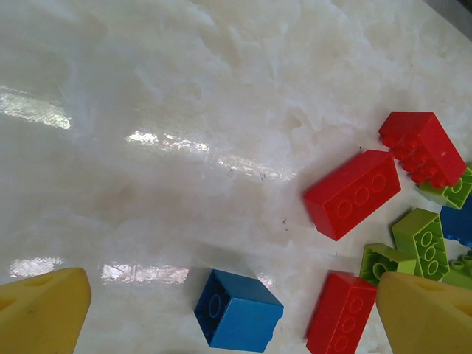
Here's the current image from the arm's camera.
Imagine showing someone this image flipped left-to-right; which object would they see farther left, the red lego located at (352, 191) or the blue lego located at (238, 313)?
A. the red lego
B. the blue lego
A. the red lego
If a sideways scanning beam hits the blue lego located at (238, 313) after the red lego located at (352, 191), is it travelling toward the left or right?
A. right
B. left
B. left
